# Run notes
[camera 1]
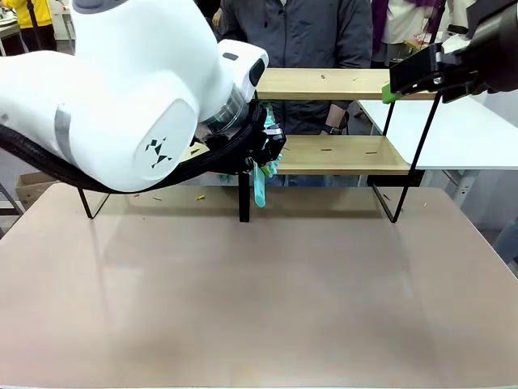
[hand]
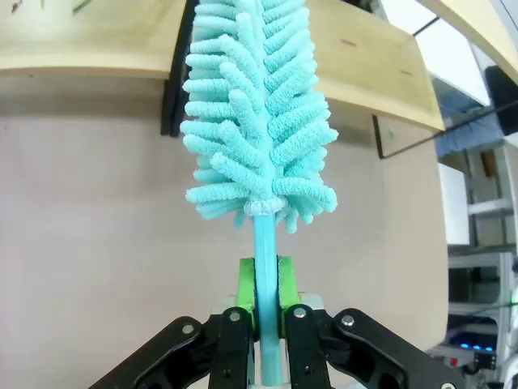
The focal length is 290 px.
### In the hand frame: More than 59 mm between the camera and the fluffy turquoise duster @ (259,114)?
Yes.

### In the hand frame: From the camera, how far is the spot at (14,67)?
193 mm, roughly.

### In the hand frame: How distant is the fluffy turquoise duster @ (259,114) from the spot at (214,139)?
Close to 23 mm.

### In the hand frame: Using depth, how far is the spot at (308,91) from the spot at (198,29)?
Estimated: 64 mm.

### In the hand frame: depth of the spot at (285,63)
Close to 125 mm.

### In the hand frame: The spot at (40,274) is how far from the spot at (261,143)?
The distance is about 353 mm.

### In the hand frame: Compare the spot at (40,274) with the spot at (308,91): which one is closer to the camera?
It's the spot at (308,91).

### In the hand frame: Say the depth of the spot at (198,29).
I'd estimate 130 mm.

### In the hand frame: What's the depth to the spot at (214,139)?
The depth is 127 mm.

